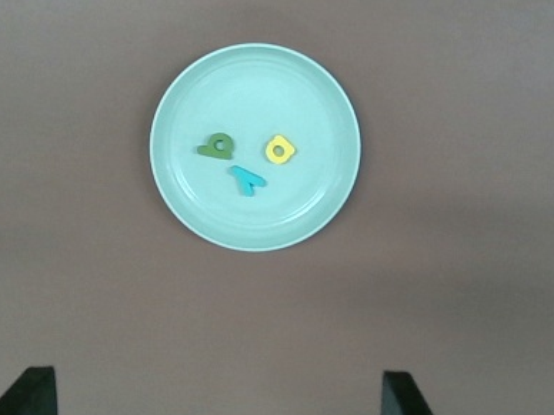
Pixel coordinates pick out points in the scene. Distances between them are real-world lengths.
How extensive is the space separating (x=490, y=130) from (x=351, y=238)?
17.3cm

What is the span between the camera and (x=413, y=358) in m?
0.60

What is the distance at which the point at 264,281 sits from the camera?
581 mm

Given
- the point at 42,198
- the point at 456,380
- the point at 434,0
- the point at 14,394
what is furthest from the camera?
the point at 456,380

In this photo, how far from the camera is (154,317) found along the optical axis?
0.59 meters

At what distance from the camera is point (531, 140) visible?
54.6 centimetres

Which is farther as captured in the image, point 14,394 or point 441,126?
point 441,126

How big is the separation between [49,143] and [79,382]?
0.876 feet

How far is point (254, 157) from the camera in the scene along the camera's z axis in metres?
0.54

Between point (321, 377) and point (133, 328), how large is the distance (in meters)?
0.21

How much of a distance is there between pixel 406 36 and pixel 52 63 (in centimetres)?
34.0

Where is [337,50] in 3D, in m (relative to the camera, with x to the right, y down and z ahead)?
(0.058, -0.150, 0.521)

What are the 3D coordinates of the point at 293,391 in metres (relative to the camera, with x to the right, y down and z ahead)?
(0.018, 0.201, 0.614)

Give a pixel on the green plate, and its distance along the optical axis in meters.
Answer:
(230,217), 0.556 meters

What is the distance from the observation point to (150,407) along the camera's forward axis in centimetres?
61.9

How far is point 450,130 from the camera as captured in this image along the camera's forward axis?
0.54 meters

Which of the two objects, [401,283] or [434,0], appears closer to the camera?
[434,0]

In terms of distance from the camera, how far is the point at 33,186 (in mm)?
551
